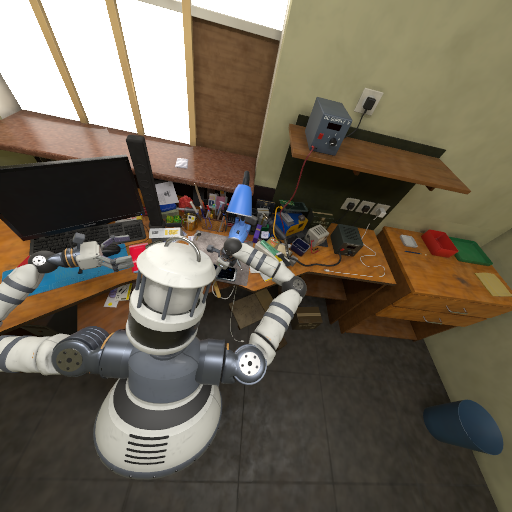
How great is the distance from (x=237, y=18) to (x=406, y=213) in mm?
1348

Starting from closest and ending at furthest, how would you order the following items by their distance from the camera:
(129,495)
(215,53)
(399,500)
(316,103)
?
1. (316,103)
2. (215,53)
3. (129,495)
4. (399,500)

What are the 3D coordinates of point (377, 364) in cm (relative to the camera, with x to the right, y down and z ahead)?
(96.9, 86.6, 166.1)

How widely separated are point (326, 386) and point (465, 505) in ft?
3.176

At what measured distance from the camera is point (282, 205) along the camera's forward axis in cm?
120.3

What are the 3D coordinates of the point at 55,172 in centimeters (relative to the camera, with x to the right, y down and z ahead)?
(-72.1, -30.0, 74.8)

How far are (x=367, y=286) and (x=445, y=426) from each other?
1.002 m

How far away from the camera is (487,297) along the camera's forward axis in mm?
1195

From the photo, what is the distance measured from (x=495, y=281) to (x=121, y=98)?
242.5 cm

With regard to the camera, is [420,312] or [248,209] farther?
[420,312]

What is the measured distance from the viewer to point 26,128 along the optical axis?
1070mm

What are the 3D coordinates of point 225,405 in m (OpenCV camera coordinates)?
(-0.193, 0.948, 1.320)

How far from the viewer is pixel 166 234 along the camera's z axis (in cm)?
106.4

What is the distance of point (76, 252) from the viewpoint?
64.2 centimetres

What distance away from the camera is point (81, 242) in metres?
0.633

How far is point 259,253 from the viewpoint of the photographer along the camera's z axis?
2.458 ft

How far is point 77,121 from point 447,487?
3.118 m

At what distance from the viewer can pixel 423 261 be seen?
1.278 metres

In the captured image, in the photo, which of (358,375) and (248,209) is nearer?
(248,209)

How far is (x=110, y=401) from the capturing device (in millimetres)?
538

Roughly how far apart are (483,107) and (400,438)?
1.916 meters

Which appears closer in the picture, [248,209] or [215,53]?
[248,209]

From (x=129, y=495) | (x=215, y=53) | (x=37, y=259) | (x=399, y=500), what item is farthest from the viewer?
(x=399, y=500)
